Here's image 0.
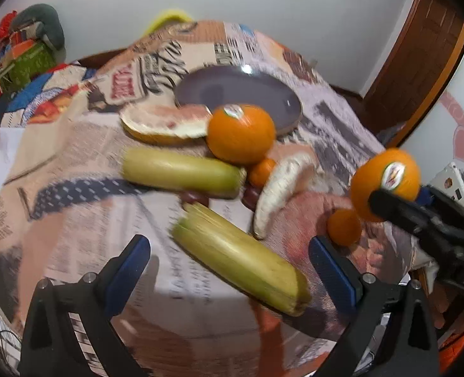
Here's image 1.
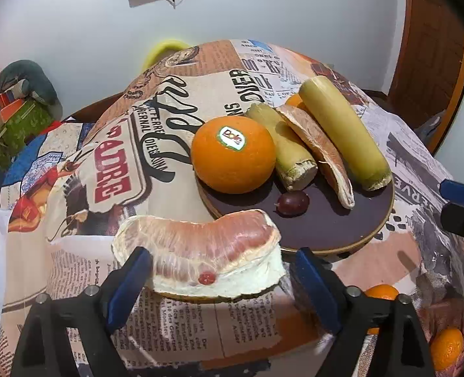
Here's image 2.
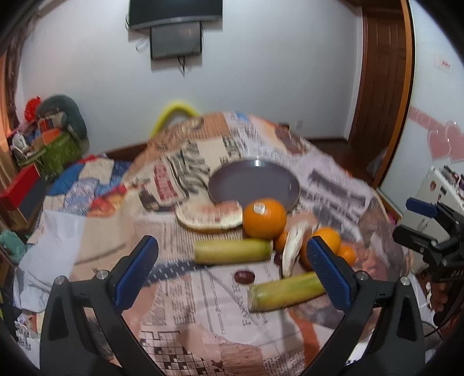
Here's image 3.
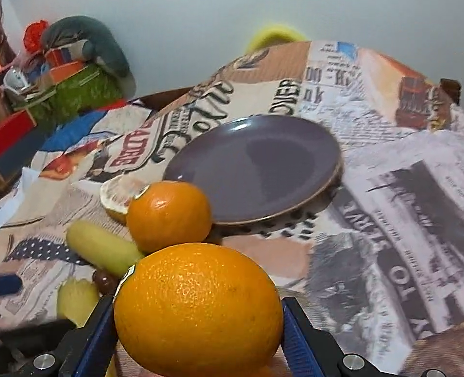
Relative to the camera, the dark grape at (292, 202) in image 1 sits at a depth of 0.147 m.
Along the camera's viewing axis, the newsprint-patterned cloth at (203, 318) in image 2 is 0.168 m out.
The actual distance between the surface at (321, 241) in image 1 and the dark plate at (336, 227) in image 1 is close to 0.024 m.
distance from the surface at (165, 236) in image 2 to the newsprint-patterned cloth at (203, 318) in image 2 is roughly 0.148 m
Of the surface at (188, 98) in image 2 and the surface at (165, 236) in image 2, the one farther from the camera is the surface at (188, 98) in image 2.
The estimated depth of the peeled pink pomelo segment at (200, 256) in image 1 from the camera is 0.111 m.
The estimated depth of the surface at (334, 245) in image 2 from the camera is 0.203 m.
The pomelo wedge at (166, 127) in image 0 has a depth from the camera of 0.195 m.
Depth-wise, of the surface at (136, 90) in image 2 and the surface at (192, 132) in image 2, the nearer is the surface at (192, 132) in image 2.
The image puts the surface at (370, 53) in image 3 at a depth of 0.584 m.
